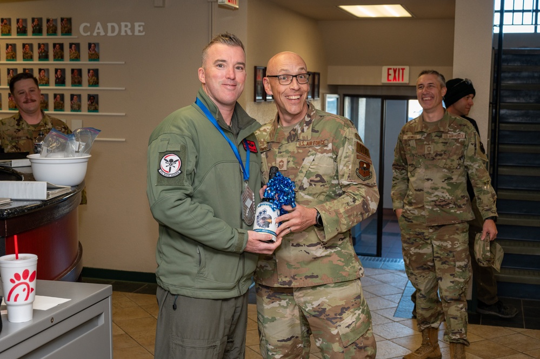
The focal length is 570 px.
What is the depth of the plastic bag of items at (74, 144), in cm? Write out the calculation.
Opposite edges: (40, 155), (100, 130)
Actual size ≈ 35.3 cm
Size in the image = √((100 - 40)² + (155 - 130)²) = 65 px
Distance from the camera = focal length × actual size / size in the image = 570 × 35.3 / 65 = 309.6 cm
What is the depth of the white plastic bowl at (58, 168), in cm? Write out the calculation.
Opposite edges: (27, 156), (89, 157)
Actual size ≈ 33.0 cm
Size in the image = √((89 - 27)² + (157 - 156)²) = 62 px
Distance from the camera = focal length × actual size / size in the image = 570 × 33.0 / 62 = 303.4 cm
